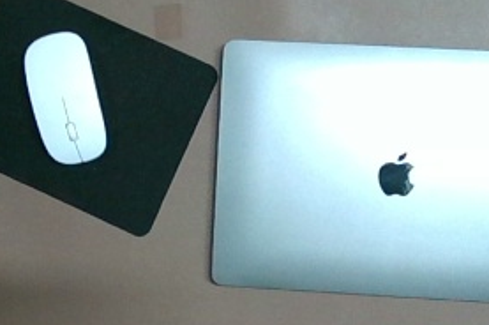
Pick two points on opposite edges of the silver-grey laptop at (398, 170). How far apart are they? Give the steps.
Real size: about 20.7 cm
Edges: (391, 294), (406, 49)
Size in pixels = sqrt((406 - 391)^2 + (294 - 49)^2) = 245 px
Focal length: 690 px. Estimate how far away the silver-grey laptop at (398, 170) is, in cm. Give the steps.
Distance from the camera = focal length * real size / size in pixels = 690 * 20.7 / 245 = 58.3 cm
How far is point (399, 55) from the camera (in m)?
0.569
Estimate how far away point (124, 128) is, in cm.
59.8
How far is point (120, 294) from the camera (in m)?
0.617
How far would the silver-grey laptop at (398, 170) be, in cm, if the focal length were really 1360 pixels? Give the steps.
Distance from the camera = focal length * real size / size in pixels = 1360 * 20.7 / 245 = 114.9 cm
